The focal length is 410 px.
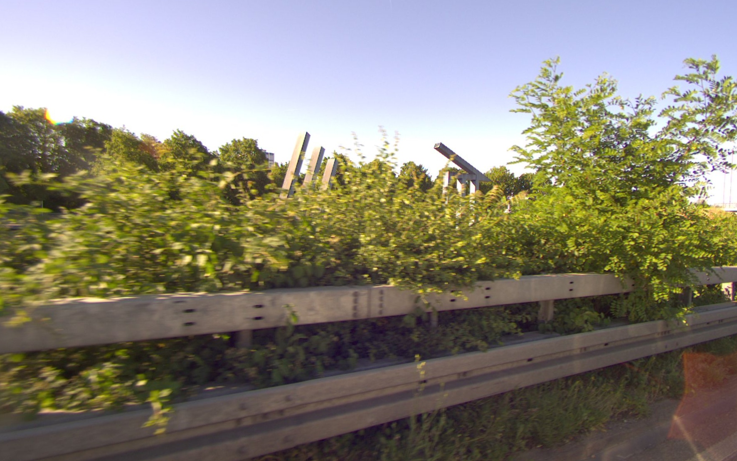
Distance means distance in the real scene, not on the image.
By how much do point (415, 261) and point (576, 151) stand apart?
246 centimetres

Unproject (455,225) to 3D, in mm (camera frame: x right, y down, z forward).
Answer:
(651, -32, 3058)

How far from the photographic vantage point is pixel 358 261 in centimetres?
278

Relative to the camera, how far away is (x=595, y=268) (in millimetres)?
3848

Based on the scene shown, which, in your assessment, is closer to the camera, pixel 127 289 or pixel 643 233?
pixel 127 289

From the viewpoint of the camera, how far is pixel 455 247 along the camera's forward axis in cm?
263

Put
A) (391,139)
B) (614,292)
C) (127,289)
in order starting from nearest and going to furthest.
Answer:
(127,289) → (391,139) → (614,292)

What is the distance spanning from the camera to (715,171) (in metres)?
3.74

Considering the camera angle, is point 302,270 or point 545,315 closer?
point 302,270

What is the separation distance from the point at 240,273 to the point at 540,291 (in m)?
2.41

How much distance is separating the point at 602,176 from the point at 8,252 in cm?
487

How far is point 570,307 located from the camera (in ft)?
12.9

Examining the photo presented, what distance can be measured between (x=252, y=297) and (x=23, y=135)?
9223 cm

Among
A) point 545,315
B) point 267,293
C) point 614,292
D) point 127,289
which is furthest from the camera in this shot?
point 614,292

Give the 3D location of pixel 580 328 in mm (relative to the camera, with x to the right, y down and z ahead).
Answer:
(1734, 768, 3350)

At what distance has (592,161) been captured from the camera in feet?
13.3

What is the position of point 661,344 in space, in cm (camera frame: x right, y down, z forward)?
(278, 104, 389)

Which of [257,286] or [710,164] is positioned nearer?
[257,286]

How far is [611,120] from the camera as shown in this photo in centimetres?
425

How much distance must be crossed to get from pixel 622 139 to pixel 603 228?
1.01 m

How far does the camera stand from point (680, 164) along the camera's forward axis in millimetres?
3929

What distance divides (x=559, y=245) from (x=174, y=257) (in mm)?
3317

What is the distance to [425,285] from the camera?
2659 mm
